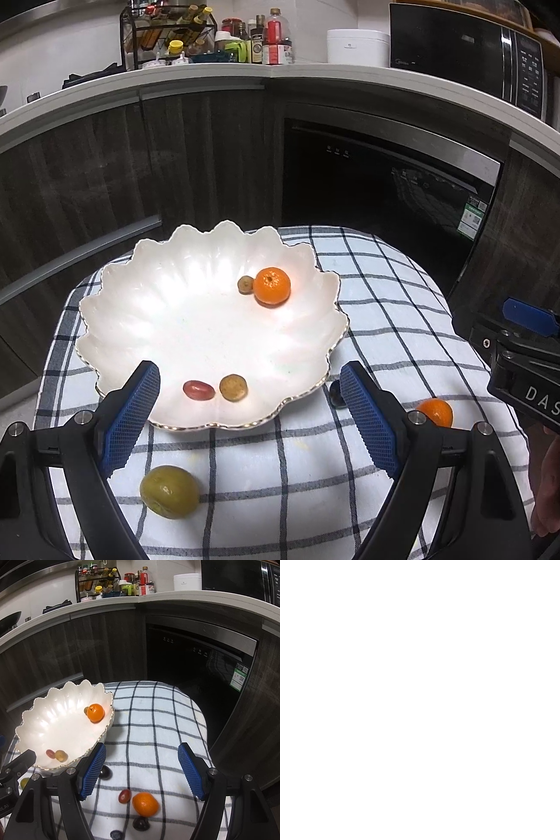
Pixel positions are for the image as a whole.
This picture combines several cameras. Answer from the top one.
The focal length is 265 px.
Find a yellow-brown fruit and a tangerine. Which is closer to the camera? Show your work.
Yellow-brown fruit: at (234, 387), depth: about 22.8 cm
Tangerine: at (272, 285), depth: about 31.4 cm
Comparison: 22.8 < 31.4
Closer to the camera: yellow-brown fruit
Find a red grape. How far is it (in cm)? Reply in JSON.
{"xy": [199, 389], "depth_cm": 23.6}
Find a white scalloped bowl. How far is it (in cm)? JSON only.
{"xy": [133, 310], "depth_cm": 30.9}
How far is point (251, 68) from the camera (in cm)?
51.3
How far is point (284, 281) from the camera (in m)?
0.32
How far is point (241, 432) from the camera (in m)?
0.23
